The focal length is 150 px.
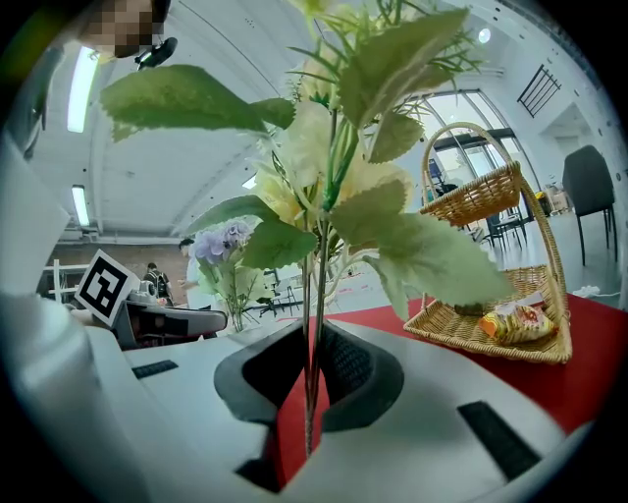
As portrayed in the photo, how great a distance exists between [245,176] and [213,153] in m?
0.75

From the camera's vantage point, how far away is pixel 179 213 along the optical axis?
2.81 meters

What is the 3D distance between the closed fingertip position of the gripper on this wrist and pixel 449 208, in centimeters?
20.8

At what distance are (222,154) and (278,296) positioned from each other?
10.388 ft

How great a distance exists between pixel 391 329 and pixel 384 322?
42 mm

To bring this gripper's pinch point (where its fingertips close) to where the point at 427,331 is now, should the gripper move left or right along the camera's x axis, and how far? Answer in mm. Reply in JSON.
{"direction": "right", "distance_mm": 187}

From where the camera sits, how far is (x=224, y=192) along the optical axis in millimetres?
2709

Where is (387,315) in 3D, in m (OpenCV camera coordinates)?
(0.199, 0.186, 0.361)

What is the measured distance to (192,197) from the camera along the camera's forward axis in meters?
2.54

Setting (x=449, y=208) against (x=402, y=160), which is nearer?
(x=449, y=208)

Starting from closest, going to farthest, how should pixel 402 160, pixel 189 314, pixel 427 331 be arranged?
pixel 189 314 → pixel 427 331 → pixel 402 160

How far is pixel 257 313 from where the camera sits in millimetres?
3330

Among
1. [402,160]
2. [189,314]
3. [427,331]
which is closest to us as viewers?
[189,314]

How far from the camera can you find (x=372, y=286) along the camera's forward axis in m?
2.86

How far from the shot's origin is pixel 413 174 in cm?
264.6

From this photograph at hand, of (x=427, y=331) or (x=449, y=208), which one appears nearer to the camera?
(x=449, y=208)

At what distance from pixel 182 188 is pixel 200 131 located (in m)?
1.37

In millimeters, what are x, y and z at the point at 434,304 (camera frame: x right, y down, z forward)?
(229, 107, 228)

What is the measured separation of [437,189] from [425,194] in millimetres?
3327

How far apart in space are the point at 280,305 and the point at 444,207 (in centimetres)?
376.7

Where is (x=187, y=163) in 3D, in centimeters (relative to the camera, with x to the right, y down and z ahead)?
(-200.7, -134.1, 172.2)

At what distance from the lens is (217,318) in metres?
0.16

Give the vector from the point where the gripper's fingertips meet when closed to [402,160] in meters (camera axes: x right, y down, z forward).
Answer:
(1.965, -1.993, 2.606)

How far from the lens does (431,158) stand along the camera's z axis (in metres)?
2.51

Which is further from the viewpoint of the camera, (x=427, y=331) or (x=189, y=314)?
(x=427, y=331)

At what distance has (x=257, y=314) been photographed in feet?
10.78

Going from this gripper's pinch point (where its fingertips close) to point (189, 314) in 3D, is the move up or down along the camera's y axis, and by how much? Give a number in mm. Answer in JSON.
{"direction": "down", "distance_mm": 28}
